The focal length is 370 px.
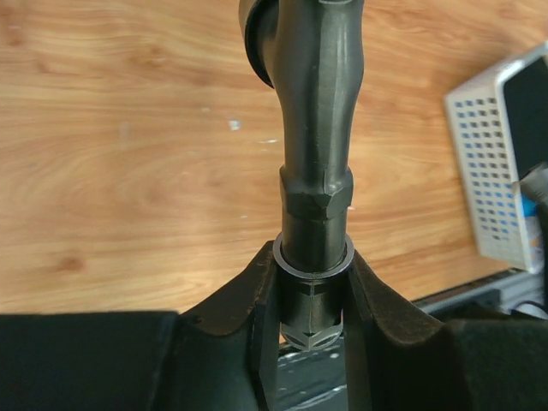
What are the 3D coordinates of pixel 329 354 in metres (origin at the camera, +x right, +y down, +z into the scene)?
(0.066, 0.176, 0.429)

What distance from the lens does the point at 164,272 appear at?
328 millimetres

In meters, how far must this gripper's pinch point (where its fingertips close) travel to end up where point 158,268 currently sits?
0.212

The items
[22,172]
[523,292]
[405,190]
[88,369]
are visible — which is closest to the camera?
[88,369]

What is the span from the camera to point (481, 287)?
56.9 centimetres

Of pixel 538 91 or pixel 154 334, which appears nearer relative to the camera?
pixel 154 334

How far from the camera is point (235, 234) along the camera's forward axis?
14.05 inches

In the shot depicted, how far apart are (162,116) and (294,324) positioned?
0.243 m

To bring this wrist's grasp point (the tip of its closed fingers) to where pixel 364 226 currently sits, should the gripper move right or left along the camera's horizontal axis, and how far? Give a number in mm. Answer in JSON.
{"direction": "right", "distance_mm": 93}

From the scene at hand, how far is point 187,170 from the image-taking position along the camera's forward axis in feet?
1.080

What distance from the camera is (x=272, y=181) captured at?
37.0 centimetres

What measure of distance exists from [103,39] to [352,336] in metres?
0.291

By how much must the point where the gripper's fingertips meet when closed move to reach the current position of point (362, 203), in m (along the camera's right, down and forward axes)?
(0.090, -0.023, 0.284)

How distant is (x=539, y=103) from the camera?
0.480 meters

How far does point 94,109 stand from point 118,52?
47mm

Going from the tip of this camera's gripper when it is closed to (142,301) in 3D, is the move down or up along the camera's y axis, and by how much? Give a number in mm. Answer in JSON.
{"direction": "down", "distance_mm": 61}

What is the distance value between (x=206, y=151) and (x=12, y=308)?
182 mm

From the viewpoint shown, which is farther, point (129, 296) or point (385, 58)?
point (385, 58)

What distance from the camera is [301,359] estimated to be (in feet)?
1.343

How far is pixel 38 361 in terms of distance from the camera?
3.4 centimetres

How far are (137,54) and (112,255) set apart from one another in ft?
0.523

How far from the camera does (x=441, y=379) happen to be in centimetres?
3.8

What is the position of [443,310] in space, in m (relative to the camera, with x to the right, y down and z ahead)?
(0.252, 0.157, 0.524)

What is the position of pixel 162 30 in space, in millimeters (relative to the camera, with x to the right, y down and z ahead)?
(-89, -141, 309)

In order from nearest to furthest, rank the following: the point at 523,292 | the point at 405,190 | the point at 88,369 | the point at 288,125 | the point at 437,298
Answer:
the point at 88,369, the point at 288,125, the point at 405,190, the point at 437,298, the point at 523,292

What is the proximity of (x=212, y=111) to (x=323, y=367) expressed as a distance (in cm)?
30.7
